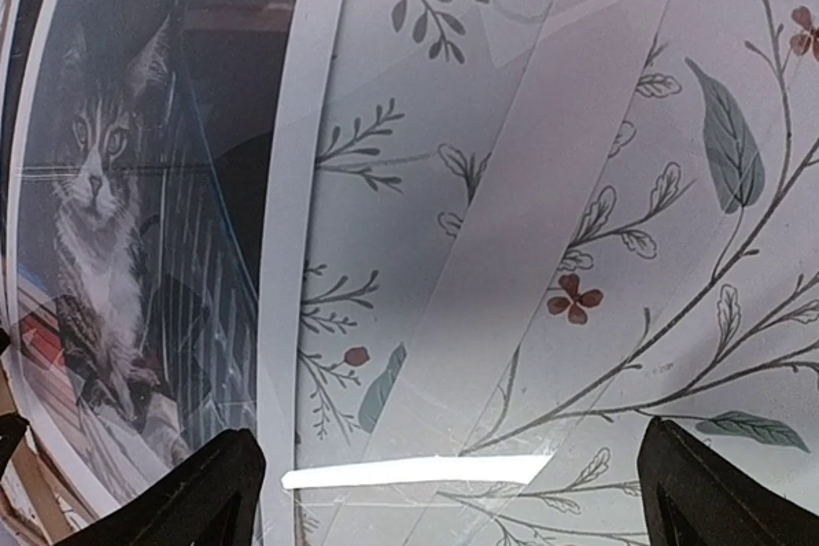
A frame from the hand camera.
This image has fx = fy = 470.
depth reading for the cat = 165 mm
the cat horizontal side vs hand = Left
